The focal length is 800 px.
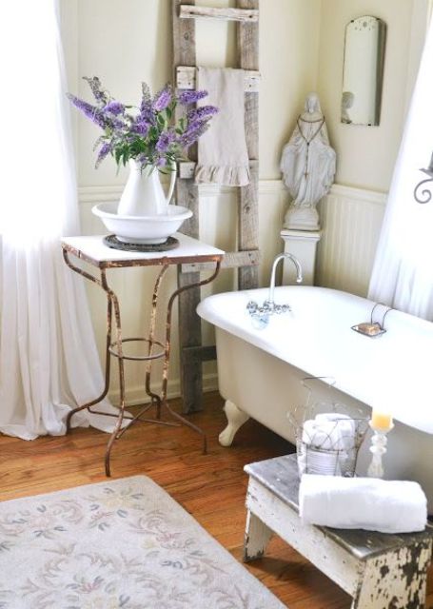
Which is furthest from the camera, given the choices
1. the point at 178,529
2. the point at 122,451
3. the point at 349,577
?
the point at 122,451

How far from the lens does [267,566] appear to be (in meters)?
2.59

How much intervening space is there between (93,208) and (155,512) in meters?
1.23

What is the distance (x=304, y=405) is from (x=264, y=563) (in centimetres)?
61

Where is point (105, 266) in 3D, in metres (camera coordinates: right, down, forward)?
(-0.41, -0.14, 2.95)

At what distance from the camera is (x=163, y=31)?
3.58m

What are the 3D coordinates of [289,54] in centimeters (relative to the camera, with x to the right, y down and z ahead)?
(36, -124, 394)

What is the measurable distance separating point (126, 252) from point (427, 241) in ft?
4.10

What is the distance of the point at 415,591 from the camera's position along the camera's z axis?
2.20m

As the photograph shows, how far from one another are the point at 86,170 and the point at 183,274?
0.65 m

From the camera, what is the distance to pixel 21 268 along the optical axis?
3.37 m

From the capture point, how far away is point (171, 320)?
12.9 feet

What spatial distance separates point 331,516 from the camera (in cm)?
217

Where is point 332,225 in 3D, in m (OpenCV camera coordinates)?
(0.58, -0.40, 4.01)

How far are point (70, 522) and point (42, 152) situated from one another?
1500 millimetres

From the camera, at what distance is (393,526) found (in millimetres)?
2162

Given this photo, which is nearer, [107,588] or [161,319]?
[107,588]

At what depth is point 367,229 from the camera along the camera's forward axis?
12.4ft

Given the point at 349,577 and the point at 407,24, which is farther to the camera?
the point at 407,24

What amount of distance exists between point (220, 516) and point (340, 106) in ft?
6.90

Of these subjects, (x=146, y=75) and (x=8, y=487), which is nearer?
(x=8, y=487)

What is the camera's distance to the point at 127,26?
137 inches

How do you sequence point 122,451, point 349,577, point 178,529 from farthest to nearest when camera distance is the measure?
point 122,451, point 178,529, point 349,577
